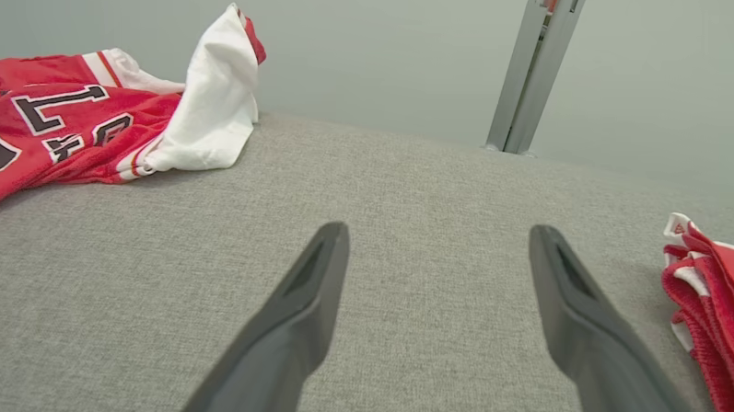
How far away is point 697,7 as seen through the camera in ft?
1.904

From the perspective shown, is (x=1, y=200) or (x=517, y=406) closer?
(x=517, y=406)

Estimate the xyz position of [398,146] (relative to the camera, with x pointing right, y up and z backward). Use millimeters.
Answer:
(30, 54, -405)

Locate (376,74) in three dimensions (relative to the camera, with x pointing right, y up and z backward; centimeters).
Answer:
(1.7, 20.4, -69.2)

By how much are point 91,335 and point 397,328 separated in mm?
136

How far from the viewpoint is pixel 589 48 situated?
632 mm

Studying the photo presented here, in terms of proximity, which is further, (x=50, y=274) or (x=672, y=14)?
(x=672, y=14)

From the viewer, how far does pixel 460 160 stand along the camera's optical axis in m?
0.392

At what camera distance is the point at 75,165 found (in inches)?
11.39

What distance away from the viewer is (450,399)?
0.639 ft

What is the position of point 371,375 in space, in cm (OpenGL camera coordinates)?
(0.3, -7.6, -20.2)

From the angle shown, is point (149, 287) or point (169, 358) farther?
point (149, 287)

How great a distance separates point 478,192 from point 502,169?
0.211ft

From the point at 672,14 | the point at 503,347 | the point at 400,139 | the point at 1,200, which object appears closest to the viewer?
the point at 503,347

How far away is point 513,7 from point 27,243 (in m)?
0.610

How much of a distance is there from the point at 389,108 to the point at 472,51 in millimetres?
156

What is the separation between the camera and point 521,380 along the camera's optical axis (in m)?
0.204

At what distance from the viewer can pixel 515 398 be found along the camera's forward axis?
19.7 cm

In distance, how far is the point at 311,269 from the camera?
3.66 inches

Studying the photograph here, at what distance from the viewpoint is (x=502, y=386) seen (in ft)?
0.660

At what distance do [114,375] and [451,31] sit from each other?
60.1 cm

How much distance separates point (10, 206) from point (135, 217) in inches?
2.74

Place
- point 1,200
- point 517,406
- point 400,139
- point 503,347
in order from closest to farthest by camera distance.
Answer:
point 517,406
point 503,347
point 1,200
point 400,139
